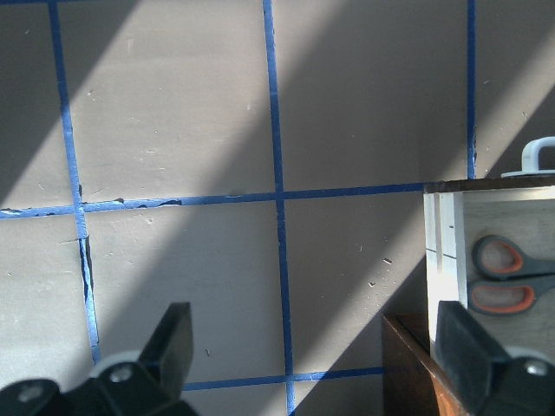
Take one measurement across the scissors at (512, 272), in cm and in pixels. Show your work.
Real size ≈ 6.8 cm
Edges: (508, 314), (515, 245)
Apparent size = √((515 − 508)² + (314 − 245)²) = 69 px
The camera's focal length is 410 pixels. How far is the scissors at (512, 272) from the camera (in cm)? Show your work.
Distance from the camera = focal length × real size ÷ apparent size = 410 × 6.8 ÷ 69 = 40.4 cm
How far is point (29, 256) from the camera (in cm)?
47.9
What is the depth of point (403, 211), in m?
0.500
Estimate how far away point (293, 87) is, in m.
0.474
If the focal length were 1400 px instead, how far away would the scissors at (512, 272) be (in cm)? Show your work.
Distance from the camera = focal length × real size ÷ apparent size = 1400 × 6.8 ÷ 69 = 138.0 cm
